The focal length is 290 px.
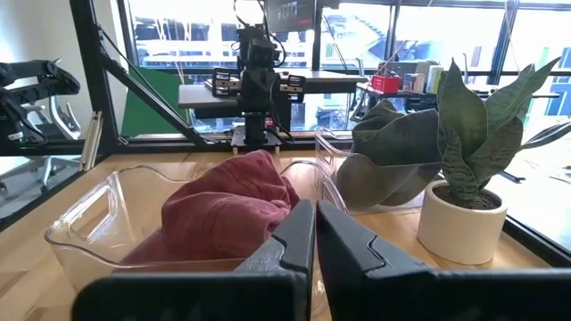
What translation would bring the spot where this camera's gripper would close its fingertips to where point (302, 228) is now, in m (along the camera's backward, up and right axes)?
(0.030, 0.000, -0.007)

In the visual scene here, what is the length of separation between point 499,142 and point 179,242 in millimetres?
356

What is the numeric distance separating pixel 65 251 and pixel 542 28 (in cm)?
512.2

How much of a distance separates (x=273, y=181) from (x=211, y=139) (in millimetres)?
484

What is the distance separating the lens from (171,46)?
336.6 cm

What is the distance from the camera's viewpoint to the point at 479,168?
1.158ft

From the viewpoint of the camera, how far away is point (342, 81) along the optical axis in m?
1.291

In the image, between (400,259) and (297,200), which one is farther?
(297,200)

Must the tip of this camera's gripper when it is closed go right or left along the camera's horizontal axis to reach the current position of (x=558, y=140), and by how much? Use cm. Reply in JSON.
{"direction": "right", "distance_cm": 28.4}

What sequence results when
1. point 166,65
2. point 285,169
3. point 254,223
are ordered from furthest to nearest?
point 166,65 → point 285,169 → point 254,223

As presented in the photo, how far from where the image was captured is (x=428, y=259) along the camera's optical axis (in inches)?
14.55

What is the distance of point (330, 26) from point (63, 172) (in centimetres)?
358.7

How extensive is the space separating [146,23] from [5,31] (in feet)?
4.169

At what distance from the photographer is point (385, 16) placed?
11.931ft

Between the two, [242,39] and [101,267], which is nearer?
[101,267]

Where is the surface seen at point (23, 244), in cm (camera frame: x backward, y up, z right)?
(-37.6, -11.0, -35.2)

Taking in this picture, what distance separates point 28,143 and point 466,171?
0.984 metres

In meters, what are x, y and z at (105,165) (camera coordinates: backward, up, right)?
(-0.663, -0.010, -0.429)

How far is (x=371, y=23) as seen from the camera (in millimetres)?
3660

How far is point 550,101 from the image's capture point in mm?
3309

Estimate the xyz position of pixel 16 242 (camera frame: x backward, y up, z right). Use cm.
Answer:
(-38.2, -10.8, -36.7)

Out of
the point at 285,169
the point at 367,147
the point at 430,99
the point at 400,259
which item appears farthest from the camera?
the point at 430,99

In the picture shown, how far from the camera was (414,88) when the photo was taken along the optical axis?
2543 mm

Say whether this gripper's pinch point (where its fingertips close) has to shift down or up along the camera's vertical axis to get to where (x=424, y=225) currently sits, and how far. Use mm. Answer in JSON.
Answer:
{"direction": "down", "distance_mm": 69}

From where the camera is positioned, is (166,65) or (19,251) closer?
(19,251)

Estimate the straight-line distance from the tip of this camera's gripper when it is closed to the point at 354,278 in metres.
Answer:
0.045

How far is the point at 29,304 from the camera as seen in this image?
0.289 meters
